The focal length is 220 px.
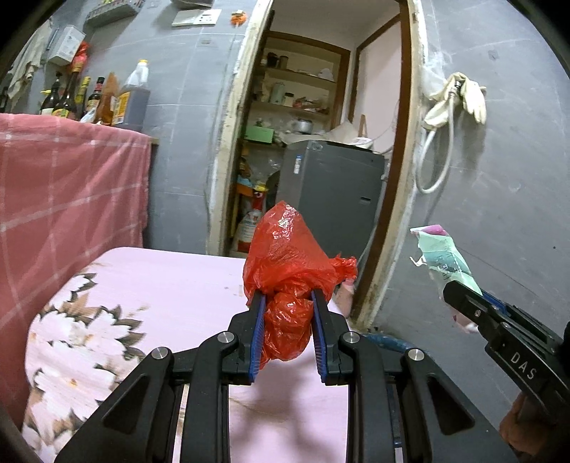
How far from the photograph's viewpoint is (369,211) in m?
1.187

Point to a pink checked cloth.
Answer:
(68,192)

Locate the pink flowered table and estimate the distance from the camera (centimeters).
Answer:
(160, 285), 29.8 centimeters

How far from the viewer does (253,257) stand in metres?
0.115

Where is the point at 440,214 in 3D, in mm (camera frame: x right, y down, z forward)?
(620, -101, 716)

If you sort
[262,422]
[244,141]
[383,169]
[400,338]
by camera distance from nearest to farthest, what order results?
1. [262,422]
2. [400,338]
3. [383,169]
4. [244,141]

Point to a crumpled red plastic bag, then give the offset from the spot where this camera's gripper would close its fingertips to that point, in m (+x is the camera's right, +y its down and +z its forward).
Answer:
[289,264], offset (0.002, -0.023, -0.022)

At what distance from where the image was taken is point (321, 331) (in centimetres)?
8.1

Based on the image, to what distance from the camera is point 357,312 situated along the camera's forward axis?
1.004 meters

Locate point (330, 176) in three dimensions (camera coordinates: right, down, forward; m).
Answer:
(0.229, -0.326, 1.075)

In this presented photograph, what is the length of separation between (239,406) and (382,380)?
0.515 feet

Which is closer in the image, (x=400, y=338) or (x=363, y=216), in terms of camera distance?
(x=400, y=338)

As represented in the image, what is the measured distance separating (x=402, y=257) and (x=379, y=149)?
2.456 feet

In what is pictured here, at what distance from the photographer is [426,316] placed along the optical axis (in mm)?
717

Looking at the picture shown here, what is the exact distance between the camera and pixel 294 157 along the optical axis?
119.8cm

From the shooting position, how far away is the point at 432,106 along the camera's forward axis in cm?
59.8

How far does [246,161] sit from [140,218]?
1.354m

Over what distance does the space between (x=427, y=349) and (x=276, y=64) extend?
7.627ft

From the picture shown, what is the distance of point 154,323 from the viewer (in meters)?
0.218

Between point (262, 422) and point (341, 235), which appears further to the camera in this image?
point (341, 235)
